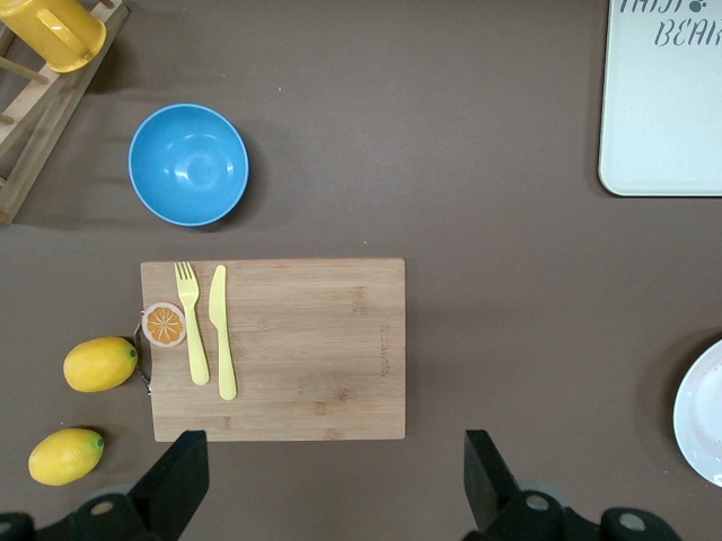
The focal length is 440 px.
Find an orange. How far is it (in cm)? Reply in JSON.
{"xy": [164, 320], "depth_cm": 54.9}
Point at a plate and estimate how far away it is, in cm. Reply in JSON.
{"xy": [697, 405], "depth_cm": 56.8}
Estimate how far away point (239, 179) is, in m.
0.52
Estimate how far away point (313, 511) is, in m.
0.59
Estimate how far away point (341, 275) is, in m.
0.55
